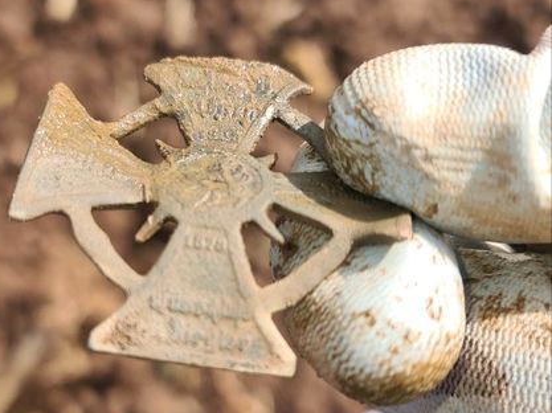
Estimate how far from the lens the metal cross badge at 197,208 is. Round it.

24cm

Point 442,196 is how far from the camera? Round it.

24cm

distance from camera to point 49,171? Round it.

24cm

What distance separates point 523,313 from the camera? Round it.

25cm

Tell me the distance between the camera and point 506,383. Round it.

25cm

